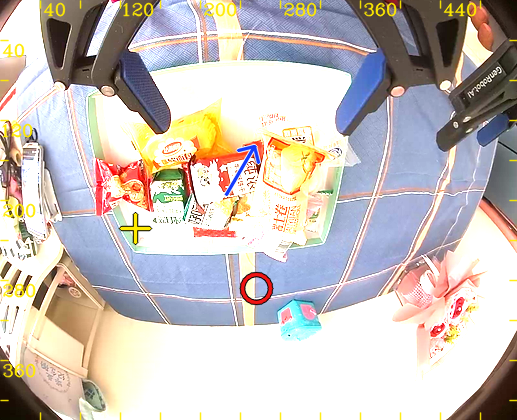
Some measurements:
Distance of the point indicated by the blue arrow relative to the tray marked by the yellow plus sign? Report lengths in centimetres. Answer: approx. 22.1 cm
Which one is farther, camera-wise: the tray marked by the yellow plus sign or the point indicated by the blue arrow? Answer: the tray marked by the yellow plus sign
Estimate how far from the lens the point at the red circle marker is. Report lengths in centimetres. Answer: approx. 35.8 cm
